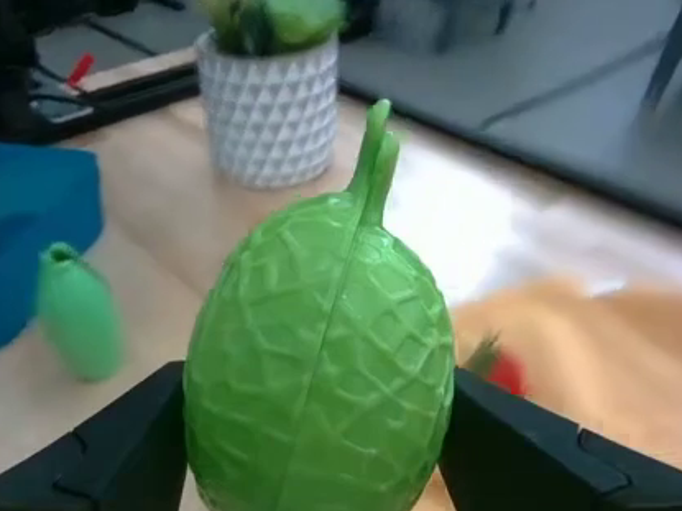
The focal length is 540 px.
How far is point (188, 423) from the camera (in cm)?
9.2
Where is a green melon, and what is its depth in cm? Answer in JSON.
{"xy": [319, 405], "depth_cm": 7.9}
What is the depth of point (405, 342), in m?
0.082
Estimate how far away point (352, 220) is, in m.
0.088
